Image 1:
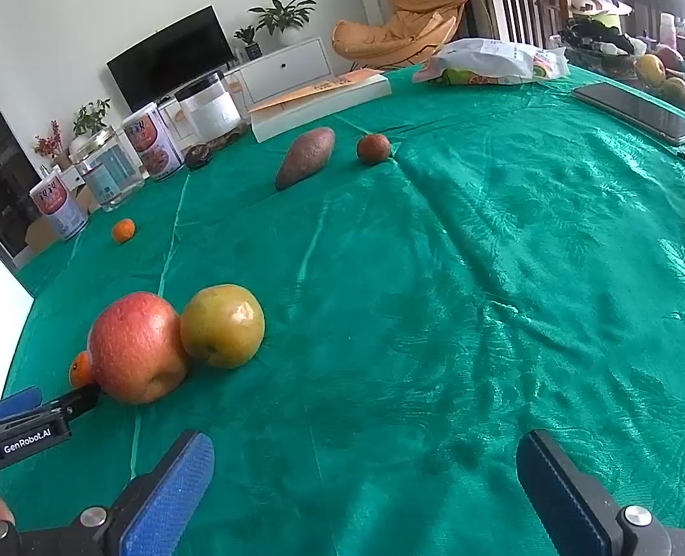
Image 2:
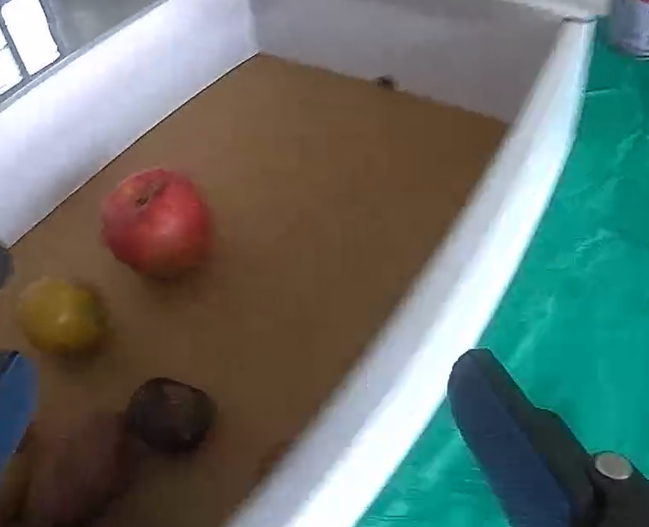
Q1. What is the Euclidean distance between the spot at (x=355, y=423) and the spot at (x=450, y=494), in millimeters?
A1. 107 millimeters

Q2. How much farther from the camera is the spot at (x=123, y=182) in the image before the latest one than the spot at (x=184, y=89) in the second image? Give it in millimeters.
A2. 161 millimeters

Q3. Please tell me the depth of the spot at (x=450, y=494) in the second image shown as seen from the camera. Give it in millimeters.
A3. 218 millimeters

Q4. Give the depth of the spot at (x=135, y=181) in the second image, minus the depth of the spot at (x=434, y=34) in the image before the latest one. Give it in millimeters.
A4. -1285 millimeters

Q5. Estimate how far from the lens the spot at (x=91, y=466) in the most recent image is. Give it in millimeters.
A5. 202 millimeters

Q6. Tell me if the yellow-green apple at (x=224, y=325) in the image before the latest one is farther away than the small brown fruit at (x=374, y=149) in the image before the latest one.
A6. No

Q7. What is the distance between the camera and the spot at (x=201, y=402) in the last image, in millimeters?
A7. 233 millimeters

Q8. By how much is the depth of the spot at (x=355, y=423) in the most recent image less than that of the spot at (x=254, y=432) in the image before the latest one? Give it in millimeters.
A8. 48 millimeters

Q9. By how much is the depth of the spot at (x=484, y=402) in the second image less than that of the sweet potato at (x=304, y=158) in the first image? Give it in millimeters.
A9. 280 millimeters

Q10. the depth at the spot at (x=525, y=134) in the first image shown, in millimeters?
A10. 334 millimeters

